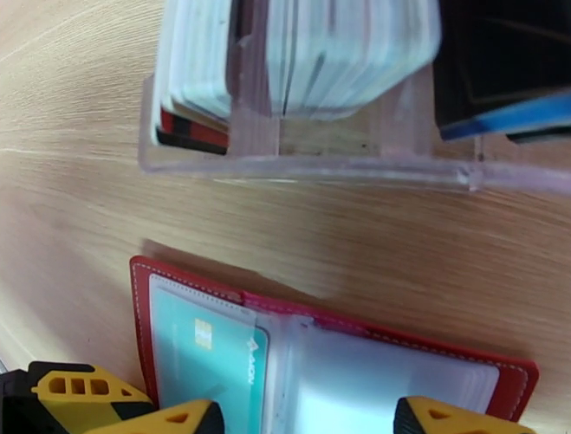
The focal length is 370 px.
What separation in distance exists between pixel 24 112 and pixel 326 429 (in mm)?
280

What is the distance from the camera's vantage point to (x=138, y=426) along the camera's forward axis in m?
0.07

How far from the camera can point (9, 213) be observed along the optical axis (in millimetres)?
234

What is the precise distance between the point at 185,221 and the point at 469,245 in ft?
0.33

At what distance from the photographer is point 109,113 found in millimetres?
154

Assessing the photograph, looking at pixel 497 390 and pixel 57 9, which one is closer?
pixel 497 390

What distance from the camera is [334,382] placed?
0.11 metres

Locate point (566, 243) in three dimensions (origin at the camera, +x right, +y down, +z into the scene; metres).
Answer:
(0.078, 0.006, 0.078)

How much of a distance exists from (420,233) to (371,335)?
3.5 centimetres

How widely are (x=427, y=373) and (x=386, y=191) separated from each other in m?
0.06

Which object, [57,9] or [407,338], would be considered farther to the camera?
[57,9]

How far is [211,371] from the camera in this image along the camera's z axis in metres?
0.13

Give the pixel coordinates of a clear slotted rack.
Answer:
[310,167]

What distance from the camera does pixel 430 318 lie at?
3.87 inches

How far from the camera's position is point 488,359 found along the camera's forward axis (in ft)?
0.29

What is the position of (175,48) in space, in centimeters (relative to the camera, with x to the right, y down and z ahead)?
(-2.0, -3.1, 5.9)

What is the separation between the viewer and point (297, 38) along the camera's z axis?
39mm

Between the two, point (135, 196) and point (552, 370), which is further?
point (135, 196)
